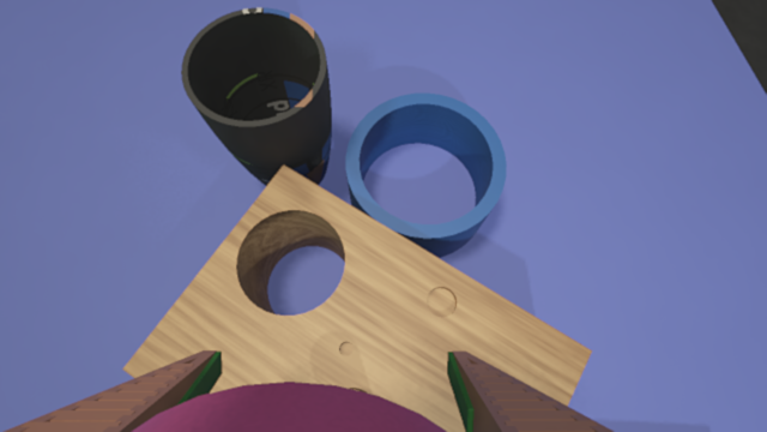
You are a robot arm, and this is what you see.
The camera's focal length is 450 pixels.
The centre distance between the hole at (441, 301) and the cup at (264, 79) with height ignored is 13 cm.
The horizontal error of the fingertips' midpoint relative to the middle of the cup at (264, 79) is 14 cm.
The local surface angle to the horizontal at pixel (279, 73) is 85 degrees.
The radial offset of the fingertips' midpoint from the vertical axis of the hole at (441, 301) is 5 cm.
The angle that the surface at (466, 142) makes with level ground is 90 degrees.
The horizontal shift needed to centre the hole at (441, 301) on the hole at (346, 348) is 5 cm.
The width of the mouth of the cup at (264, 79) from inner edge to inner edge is 6 cm.
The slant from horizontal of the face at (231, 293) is 0 degrees.
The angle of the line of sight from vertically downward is 20 degrees.
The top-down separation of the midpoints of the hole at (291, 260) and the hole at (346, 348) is 5 cm.
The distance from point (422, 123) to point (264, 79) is 10 cm.
